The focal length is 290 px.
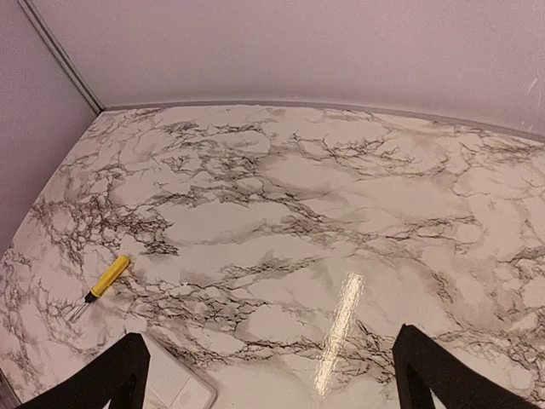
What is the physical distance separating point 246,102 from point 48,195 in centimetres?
54.7

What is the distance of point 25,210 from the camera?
2.063ft

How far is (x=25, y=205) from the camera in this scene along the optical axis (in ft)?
2.083

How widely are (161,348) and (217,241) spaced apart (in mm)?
163

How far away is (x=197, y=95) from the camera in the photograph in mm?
636

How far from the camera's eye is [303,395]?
0.258 m

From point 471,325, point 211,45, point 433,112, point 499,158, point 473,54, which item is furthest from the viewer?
point 211,45

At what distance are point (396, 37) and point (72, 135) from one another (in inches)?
35.34

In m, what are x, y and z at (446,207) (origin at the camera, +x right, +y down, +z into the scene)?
(0.234, 0.007, 0.331)

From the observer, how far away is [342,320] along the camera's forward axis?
29.5 cm

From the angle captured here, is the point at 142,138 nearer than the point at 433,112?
No

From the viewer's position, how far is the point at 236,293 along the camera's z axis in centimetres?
34.6

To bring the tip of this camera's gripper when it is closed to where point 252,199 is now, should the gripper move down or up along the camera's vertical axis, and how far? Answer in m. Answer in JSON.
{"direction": "up", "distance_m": 0.055}

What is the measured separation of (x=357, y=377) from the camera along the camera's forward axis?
0.255 meters

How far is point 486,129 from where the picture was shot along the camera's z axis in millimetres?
376

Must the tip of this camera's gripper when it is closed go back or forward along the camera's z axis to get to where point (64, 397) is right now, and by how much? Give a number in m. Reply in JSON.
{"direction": "back", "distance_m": 0.045}

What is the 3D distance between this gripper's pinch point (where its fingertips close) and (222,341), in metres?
0.253

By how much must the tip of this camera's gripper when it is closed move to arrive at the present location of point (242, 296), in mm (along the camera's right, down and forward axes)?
(-31, 62, 248)

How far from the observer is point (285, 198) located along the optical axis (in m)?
0.407

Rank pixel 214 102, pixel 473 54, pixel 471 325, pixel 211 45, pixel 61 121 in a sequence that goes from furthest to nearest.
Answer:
1. pixel 61 121
2. pixel 214 102
3. pixel 211 45
4. pixel 473 54
5. pixel 471 325

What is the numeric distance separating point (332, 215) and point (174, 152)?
0.327 metres

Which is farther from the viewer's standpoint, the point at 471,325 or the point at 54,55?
the point at 54,55

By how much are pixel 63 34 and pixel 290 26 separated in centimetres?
64.9

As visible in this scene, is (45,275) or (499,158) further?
(45,275)

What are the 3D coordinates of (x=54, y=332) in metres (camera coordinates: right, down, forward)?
(-0.360, 0.221, 0.376)

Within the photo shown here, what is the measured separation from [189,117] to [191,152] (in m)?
0.117

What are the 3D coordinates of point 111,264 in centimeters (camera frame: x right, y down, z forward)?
(-25.1, 10.1, 42.5)
